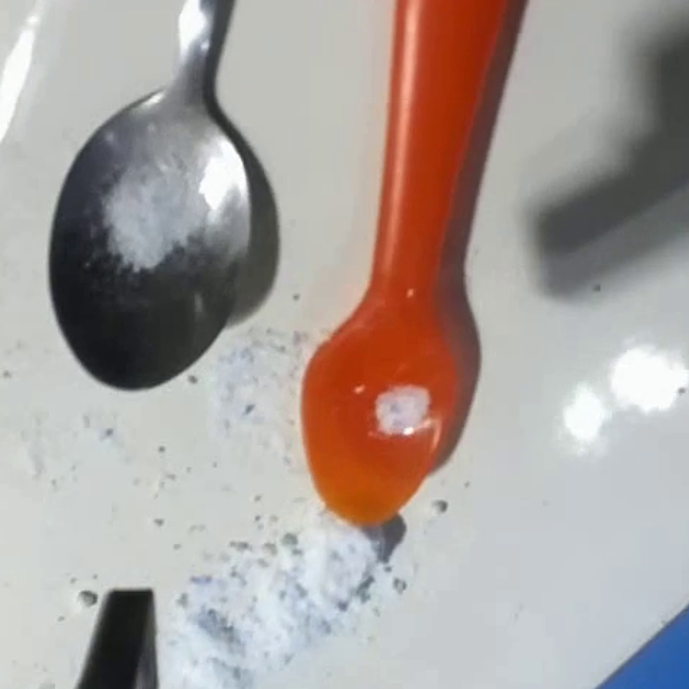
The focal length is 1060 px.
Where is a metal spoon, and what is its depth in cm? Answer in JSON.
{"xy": [154, 215], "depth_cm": 21.5}
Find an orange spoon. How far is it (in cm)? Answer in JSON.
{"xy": [379, 403], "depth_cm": 23.7}
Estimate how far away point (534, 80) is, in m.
0.194
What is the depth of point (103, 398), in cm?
25.0
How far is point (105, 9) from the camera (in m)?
0.196
